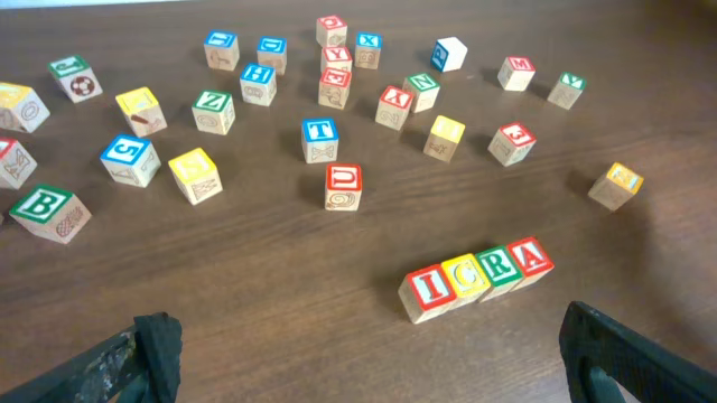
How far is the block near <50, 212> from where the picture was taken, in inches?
Roughly 10.5 in.
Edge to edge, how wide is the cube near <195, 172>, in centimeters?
Roughly 3.4 cm.
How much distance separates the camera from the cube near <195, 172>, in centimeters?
Roughly 30.5 cm.
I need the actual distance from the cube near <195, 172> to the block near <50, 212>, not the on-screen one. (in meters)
Roughly 0.103 m.
